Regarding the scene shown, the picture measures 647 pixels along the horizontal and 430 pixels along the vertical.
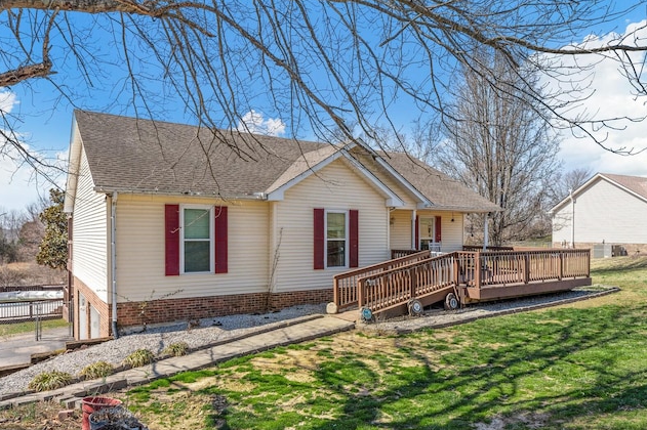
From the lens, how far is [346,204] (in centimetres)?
1357

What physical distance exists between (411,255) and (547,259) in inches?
179

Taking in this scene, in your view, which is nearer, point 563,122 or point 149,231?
point 563,122

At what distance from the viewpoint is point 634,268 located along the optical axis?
21.7 metres

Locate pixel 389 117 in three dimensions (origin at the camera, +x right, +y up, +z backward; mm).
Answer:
(792, 1182, -5236)

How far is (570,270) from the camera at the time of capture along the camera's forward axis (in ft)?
46.8

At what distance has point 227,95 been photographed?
18.1 feet

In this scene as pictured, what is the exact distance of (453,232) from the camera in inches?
729

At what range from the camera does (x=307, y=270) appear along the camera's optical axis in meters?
13.0

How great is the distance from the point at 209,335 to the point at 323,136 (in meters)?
6.15

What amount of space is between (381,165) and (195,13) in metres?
9.36

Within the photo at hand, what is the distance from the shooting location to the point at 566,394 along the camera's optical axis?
6.05 metres

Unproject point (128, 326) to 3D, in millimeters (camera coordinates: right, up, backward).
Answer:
(-4754, -2714, -10547)

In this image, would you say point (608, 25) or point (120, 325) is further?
point (120, 325)

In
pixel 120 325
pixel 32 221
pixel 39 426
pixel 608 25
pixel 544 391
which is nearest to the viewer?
pixel 608 25

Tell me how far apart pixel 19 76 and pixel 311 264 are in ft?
30.7

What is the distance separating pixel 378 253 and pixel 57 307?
21.8 m

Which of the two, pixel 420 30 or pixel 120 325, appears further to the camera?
pixel 120 325

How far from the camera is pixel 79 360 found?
8.49m

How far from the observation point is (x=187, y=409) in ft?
19.4

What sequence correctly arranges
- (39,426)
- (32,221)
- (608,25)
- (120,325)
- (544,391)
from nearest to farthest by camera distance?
(608,25)
(39,426)
(544,391)
(120,325)
(32,221)

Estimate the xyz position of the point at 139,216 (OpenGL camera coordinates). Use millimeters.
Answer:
(-4551, -38, -10726)

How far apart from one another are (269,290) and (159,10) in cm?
894
